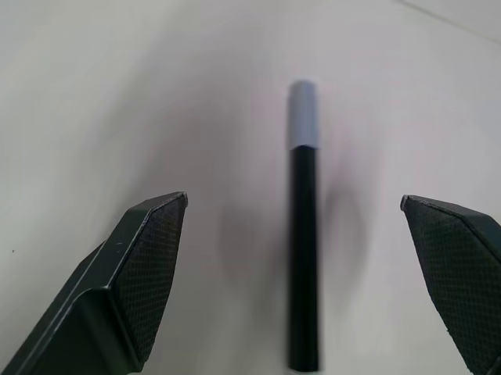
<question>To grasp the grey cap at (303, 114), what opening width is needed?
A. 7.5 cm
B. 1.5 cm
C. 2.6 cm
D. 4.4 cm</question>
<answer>B. 1.5 cm</answer>
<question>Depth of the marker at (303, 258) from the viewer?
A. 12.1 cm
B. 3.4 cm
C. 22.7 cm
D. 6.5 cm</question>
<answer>A. 12.1 cm</answer>
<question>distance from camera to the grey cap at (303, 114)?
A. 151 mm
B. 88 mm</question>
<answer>A. 151 mm</answer>
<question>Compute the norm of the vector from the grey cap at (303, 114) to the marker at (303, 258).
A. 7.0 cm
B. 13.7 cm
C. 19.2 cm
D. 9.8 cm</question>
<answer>A. 7.0 cm</answer>
